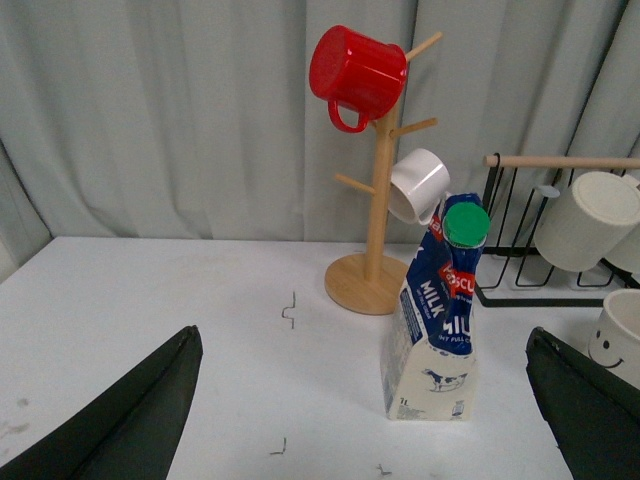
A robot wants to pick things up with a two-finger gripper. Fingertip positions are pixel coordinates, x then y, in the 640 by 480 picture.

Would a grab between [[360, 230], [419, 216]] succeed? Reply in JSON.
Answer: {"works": false, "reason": "misses"}

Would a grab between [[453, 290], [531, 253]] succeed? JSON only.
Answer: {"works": false, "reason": "slips"}

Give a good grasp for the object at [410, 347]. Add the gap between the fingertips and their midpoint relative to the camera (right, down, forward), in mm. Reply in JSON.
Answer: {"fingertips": [[407, 229], [517, 259]], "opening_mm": 78, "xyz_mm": [99, -2, 283]}

